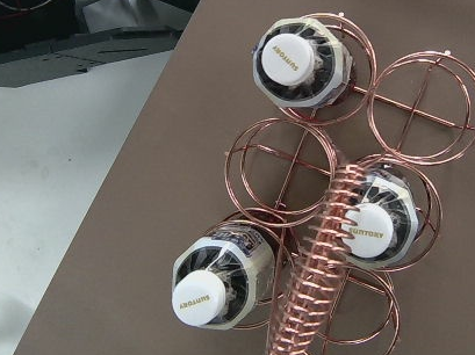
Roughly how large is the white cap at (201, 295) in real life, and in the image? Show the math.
Actual size ≈ 3.2 cm
Edges: (179, 318), (218, 278)
Size in pixels = √((218 - 179)² + (318 - 278)²) = 56 px
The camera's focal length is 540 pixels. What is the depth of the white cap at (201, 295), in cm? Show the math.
Depth = focal length · actual size / size in pixels = 540 · 3.2 / 56 = 30.9 cm
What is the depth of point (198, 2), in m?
0.584
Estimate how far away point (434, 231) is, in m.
0.517
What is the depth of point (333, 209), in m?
0.322
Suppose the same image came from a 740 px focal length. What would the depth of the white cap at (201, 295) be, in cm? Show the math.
Depth = focal length · actual size / size in pixels = 740 · 3.2 / 56 = 42.3 cm
